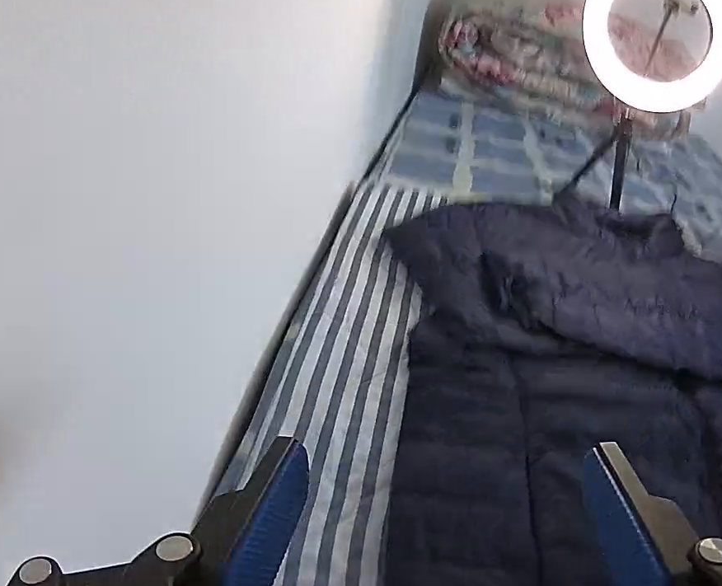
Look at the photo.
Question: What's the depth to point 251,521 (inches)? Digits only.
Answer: 3.4

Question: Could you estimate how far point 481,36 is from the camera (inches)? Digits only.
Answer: 45.0

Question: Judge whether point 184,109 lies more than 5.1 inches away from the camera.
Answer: Yep

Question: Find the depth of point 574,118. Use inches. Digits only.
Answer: 48.3

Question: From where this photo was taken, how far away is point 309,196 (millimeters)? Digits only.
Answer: 532

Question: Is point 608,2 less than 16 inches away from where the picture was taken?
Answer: Nope

